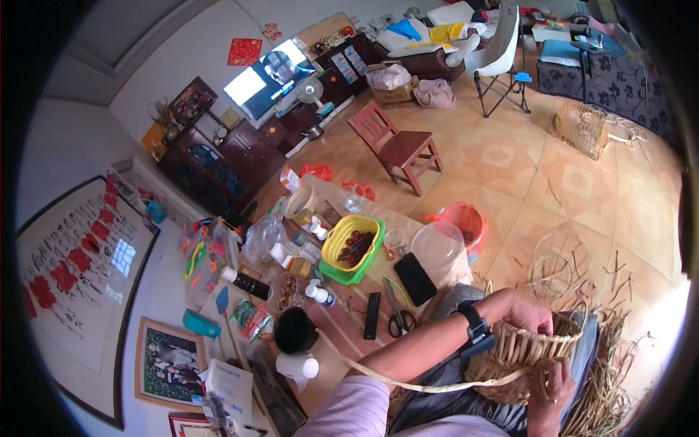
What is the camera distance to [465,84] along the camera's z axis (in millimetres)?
1772

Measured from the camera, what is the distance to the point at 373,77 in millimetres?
1988

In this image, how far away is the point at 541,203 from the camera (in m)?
0.87

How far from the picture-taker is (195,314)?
2.545 feet

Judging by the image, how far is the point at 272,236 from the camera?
103.9 centimetres

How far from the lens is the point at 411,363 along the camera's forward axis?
279 millimetres

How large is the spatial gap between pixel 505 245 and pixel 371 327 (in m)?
0.77

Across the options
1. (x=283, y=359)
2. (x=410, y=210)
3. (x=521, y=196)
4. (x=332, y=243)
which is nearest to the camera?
(x=283, y=359)

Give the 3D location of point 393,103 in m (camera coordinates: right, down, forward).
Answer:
(0.423, -1.300, 2.144)

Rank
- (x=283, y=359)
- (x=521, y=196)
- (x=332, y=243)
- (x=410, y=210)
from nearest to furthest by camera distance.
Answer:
(x=283, y=359) → (x=332, y=243) → (x=521, y=196) → (x=410, y=210)

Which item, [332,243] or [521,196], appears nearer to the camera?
[332,243]

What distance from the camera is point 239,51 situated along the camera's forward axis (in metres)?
2.29

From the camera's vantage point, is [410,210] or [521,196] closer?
[521,196]

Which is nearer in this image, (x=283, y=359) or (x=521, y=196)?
(x=283, y=359)

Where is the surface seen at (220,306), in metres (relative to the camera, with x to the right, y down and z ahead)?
(-0.675, 0.417, 0.923)

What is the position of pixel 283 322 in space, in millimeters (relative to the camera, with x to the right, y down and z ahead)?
(-246, 340, 689)

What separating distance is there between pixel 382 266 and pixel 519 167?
42.57 inches

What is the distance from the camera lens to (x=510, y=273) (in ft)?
2.70

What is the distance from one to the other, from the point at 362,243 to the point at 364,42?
378.1cm

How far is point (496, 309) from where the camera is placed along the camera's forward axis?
0.29m

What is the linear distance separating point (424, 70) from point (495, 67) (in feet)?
3.12

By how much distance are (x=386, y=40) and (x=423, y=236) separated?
2.42 m

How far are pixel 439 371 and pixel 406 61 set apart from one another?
2464mm
